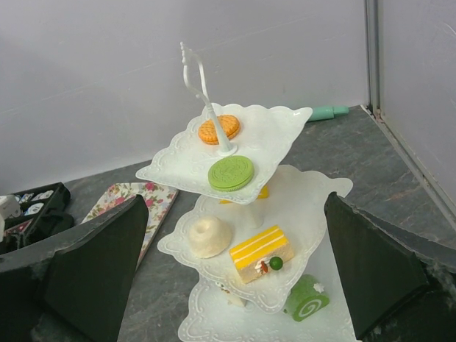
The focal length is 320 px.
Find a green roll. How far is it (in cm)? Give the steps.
Location: (305, 298)
Endpoints: (283, 311), (316, 289)
Size in pixels = √((316 - 283)² + (311 - 289)²) = 40 px
Physical size ≈ 5.4 cm
Depth = focal length × physical size / size in pixels = 320 × 5.4 / 40 = 43.2 cm
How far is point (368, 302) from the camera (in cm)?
10.5
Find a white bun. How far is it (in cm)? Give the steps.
Location: (209, 235)
Endpoints: (192, 253), (224, 221)
Size in pixels = √((224 - 192)² + (253 - 221)²) = 45 px
Physical size ≈ 5.5 cm
Depth = focal length × physical size / size in pixels = 320 × 5.5 / 45 = 39.1 cm
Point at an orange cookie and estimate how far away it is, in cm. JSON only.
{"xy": [229, 124], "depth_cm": 36.4}
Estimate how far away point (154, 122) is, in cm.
84.5
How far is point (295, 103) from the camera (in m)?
0.82
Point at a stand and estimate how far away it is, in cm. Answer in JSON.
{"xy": [282, 125], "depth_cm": 34.2}
